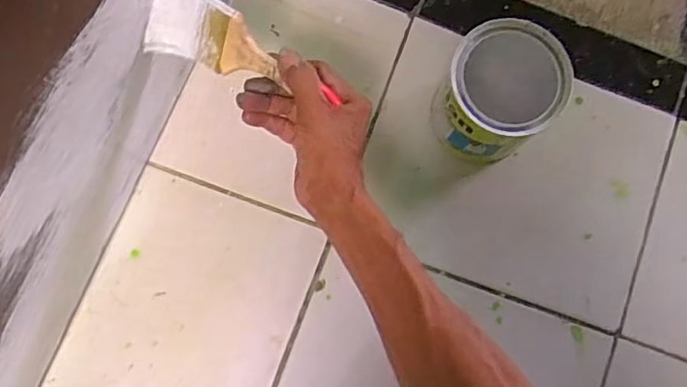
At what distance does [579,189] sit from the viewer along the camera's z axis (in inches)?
23.28

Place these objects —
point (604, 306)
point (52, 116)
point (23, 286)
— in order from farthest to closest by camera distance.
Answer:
point (604, 306) > point (23, 286) > point (52, 116)

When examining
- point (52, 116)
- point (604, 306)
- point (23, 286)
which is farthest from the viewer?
point (604, 306)

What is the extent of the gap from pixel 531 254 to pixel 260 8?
15.24 inches

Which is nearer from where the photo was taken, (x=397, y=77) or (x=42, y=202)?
(x=42, y=202)

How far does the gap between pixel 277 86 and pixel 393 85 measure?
0.183 m

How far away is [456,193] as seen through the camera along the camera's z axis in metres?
0.589

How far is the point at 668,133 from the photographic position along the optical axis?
610 mm

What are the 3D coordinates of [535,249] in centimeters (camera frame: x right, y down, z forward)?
(19.6, 5.7, 57.9)

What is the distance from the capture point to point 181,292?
22.95 inches

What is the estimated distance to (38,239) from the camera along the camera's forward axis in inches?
18.06

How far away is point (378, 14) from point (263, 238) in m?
0.274

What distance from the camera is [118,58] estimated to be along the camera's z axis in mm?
457

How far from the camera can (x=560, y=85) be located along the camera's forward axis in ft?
1.616

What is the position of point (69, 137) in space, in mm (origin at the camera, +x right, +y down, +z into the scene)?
(-207, -42, 441)

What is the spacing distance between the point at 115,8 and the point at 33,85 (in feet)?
0.287

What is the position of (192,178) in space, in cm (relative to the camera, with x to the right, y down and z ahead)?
(-15.5, -1.6, 59.7)

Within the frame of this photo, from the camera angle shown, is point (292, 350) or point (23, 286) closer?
point (23, 286)

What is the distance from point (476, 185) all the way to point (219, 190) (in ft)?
0.870

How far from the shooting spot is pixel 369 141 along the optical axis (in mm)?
607

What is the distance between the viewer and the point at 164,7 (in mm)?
475

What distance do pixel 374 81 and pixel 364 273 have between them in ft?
0.892
